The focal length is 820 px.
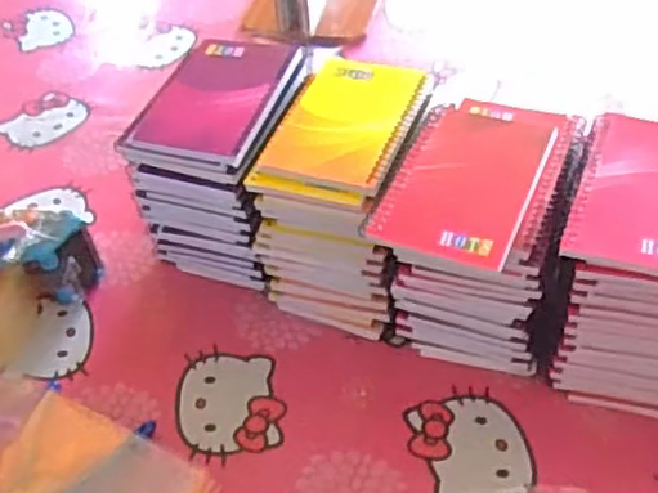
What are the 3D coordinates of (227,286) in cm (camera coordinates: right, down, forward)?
(-7.8, 3.1, 62.5)

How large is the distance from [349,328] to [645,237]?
0.212m

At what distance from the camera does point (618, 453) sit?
0.516 meters

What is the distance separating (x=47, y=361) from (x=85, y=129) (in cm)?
27.4

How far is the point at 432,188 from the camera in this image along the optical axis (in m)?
0.503

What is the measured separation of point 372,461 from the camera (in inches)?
20.39

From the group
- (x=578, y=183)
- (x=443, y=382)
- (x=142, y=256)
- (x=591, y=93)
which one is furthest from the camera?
(x=591, y=93)

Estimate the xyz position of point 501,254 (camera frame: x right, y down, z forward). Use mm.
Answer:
(98, 5, 471)

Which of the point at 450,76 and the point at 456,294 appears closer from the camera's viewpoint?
the point at 456,294

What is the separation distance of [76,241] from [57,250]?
3.5cm

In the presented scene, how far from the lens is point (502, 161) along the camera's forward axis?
20.46 inches

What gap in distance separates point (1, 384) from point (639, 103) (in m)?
0.595

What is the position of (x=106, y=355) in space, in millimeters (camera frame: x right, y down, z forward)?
(-162, 80, 587)

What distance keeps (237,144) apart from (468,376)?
0.729 ft

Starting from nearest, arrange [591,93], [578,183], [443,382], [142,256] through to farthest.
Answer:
[578,183] → [443,382] → [142,256] → [591,93]

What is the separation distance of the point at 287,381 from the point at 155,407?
0.304 ft

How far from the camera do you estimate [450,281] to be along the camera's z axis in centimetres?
51.6

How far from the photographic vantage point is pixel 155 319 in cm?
60.7

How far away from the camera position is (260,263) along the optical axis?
0.596 m

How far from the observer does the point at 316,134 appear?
578 millimetres

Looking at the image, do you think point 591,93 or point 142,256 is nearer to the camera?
point 142,256

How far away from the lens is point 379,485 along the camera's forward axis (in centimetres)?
50.6

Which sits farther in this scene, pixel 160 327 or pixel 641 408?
pixel 160 327
